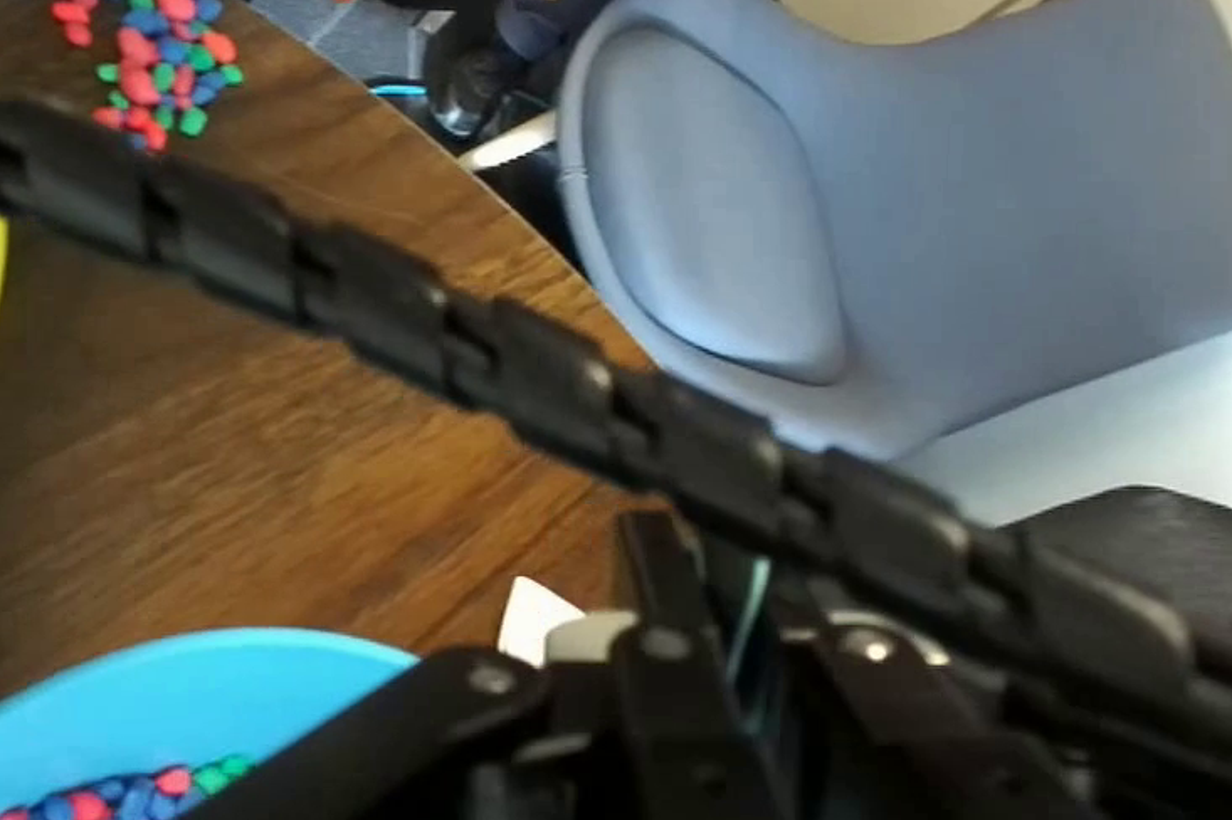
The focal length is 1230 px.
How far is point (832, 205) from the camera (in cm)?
161.7
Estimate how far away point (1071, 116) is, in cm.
144.9
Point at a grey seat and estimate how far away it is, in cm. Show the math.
Pixel: (901, 234)
Edges: (923, 443), (926, 43)
Apparent span = sqrt((926 - 923)^2 + (443 - 43)^2) = 400 px
Real span: about 51.4 cm
Distance from the camera = focal length * real span / apparent span = 1230 * 51.4 / 400 = 158.1 cm
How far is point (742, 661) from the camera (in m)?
0.139
